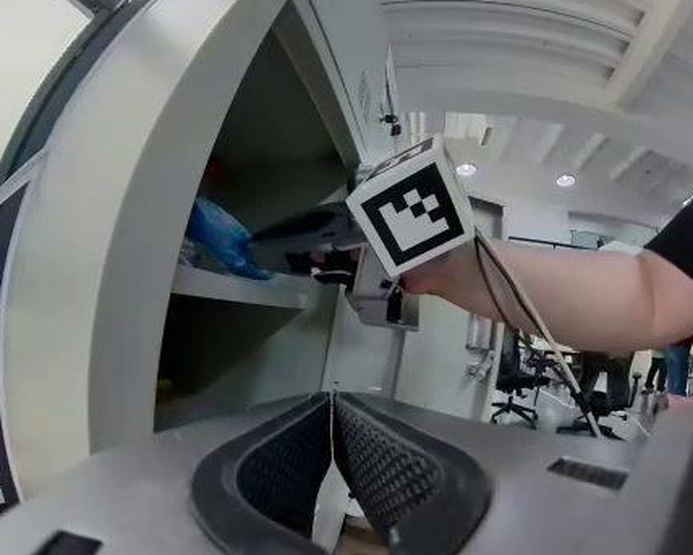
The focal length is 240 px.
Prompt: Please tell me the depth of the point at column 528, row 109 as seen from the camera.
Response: ~126.8 centimeters

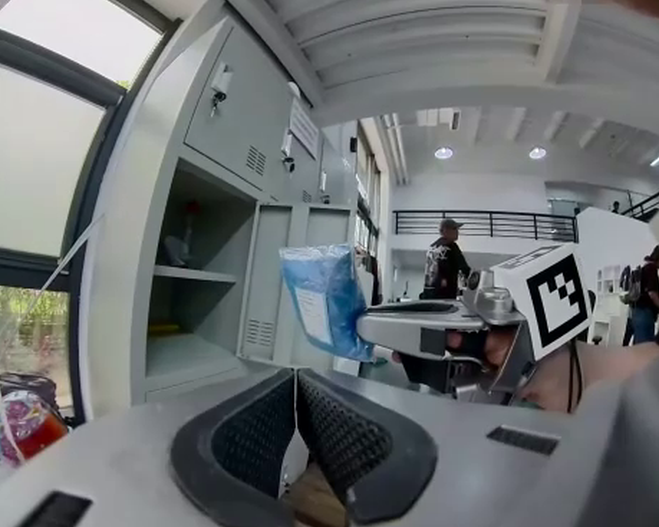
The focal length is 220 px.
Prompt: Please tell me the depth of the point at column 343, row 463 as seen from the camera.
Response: ~7.1 centimeters

